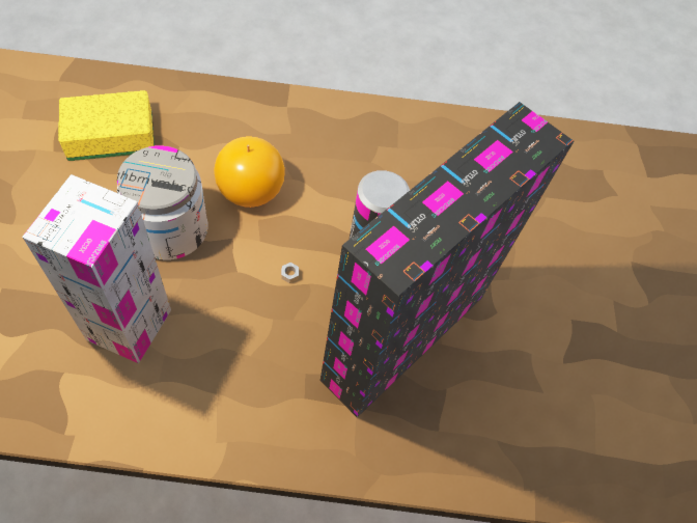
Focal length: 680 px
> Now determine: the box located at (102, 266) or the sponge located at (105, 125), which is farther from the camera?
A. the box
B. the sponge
B
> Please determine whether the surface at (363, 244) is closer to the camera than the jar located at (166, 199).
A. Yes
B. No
A
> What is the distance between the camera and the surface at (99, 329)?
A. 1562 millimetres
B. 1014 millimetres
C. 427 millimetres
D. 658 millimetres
D
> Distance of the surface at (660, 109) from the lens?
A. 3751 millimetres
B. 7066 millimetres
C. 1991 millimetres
C
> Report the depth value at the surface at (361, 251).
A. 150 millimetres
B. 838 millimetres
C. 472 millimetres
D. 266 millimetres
C
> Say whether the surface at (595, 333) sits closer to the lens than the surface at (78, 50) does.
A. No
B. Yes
B
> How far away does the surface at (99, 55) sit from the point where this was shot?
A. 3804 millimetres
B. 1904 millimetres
B
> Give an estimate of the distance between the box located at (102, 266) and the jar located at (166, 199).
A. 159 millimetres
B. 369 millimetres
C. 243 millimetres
A
